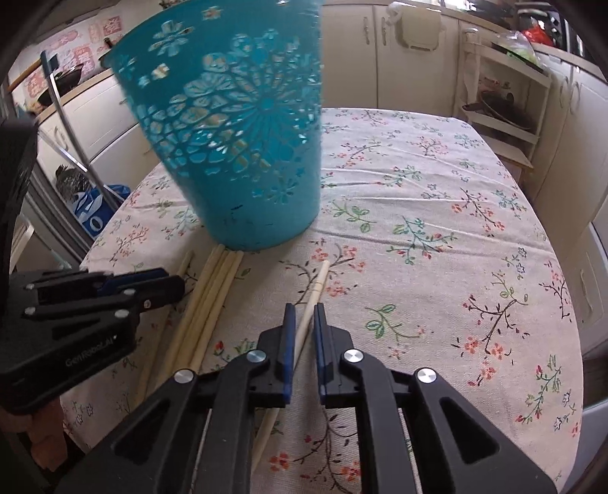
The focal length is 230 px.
| depth reading for the spot at x=258, y=151 | 10.8 cm |
| sensor-to-spot at x=263, y=84 distance | 8.1 cm |
| farther from viewpoint the spot at x=282, y=287 vs the spot at x=262, y=375 | The spot at x=282, y=287 |
| the spot at x=335, y=351 z distance from camera | 8.2 cm |
| lens-to-spot at x=433, y=236 distance | 15.4 cm |
| estimated depth of the spot at x=168, y=90 | 6.8 cm |
| distance the spot at x=168, y=90 to the spot at x=335, y=351 | 12.7 cm |
